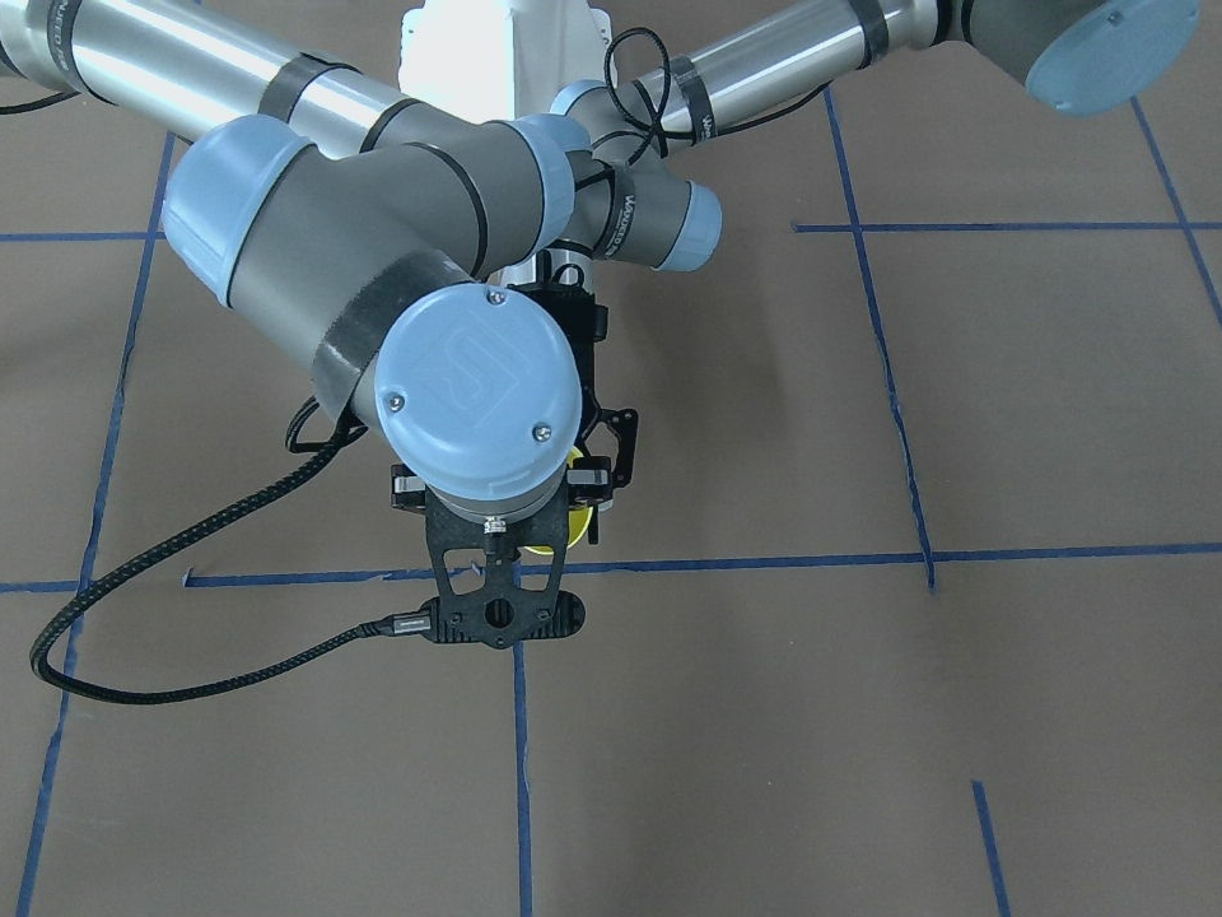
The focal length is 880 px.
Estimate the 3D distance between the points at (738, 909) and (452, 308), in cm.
61.3
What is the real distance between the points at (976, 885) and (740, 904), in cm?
20.0
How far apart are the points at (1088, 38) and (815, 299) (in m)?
0.36
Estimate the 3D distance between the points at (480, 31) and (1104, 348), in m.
0.76
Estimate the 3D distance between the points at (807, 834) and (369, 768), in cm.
38.0
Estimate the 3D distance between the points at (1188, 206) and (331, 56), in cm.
106.1
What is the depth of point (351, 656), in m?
0.79
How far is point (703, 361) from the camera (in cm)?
93.7
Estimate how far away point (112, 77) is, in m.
0.51
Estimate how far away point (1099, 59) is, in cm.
68.5
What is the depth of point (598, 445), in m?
0.89
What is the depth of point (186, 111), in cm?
49.5
